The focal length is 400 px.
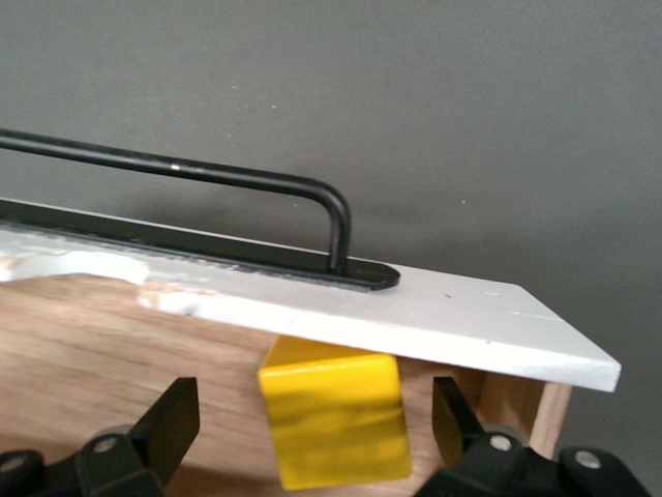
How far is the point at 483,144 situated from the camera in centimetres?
27.7

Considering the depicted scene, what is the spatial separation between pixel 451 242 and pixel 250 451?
0.624 ft

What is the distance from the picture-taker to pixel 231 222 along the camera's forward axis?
29.7cm

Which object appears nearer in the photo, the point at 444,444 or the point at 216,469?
the point at 444,444

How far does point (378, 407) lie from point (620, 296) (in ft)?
0.824

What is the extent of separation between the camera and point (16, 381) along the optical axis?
20.3cm

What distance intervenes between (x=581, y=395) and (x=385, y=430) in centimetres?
24.9

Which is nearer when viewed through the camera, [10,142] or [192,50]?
[10,142]

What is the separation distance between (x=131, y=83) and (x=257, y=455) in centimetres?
25.7

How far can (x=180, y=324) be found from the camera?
0.634 ft

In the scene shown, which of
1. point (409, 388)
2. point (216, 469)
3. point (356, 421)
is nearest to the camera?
point (356, 421)

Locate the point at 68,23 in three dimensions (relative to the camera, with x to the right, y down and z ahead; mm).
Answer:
(-182, -156, 273)

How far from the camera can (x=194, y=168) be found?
13.9 centimetres

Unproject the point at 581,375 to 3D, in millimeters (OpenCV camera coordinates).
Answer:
(71, 36, 113)

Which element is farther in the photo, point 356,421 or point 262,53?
point 262,53

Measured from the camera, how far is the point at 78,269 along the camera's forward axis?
12.5 cm

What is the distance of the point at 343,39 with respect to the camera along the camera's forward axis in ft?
0.878

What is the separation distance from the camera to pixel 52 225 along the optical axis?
139 mm

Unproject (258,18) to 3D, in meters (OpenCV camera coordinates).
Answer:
(-0.051, -0.156, 0.267)

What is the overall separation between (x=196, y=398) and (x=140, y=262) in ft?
0.188

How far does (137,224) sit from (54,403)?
122mm

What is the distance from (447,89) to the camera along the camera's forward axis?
0.271m

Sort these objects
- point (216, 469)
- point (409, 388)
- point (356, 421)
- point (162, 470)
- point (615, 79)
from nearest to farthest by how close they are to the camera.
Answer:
1. point (162, 470)
2. point (356, 421)
3. point (409, 388)
4. point (216, 469)
5. point (615, 79)
